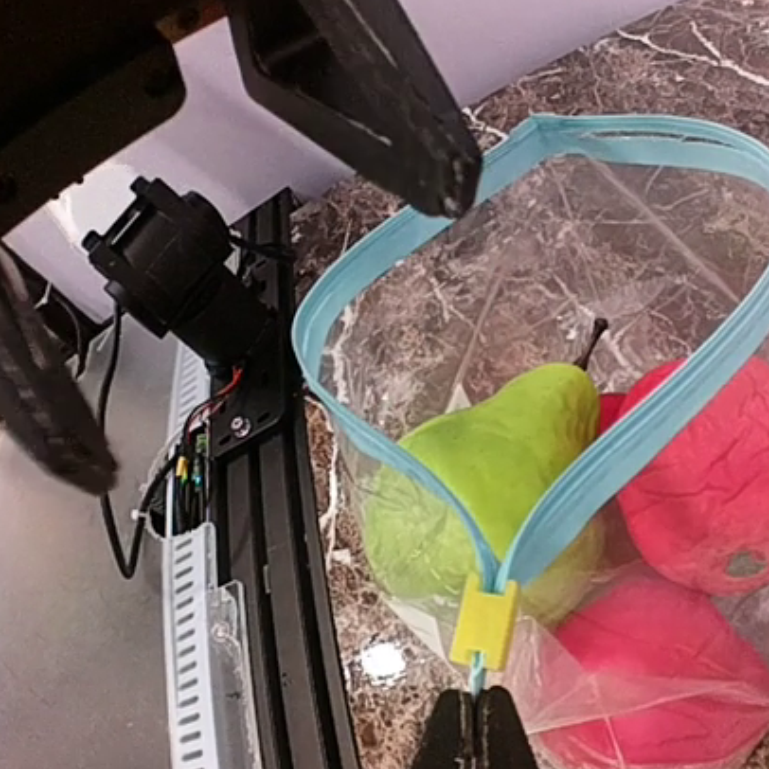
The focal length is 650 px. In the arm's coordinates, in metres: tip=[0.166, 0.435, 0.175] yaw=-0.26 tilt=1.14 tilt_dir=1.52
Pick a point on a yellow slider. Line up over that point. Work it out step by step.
Yellow slider: at (487, 625)
Going straight down, the gripper lands at: (596, 748)
Error right in the picture ≈ 0.006 m, after correcting for the viewing angle (in raw pixels, the point is left of the landing spot)
Error up in the picture ≈ 0.012 m
Picture right, in the arm's axes = (cos(yaw), sin(yaw)) = (cos(-0.26), sin(-0.26)) = (0.966, -0.257)
Picture up, in the arm's axes = (-sin(yaw), cos(yaw)) = (0.257, 0.966)
Move = error right × picture right + error up × picture up = 0.006 × (0.966, -0.257) + 0.012 × (0.257, 0.966) = (0.009, 0.010) m
New position = tip + move = (0.166, 0.435) + (0.009, 0.010) = (0.175, 0.445) m
Length of the move = √(0.009² + 0.010²) = 0.013 m
Already lined up (within 0.02 m)? 0.013 < 0.02, so yes
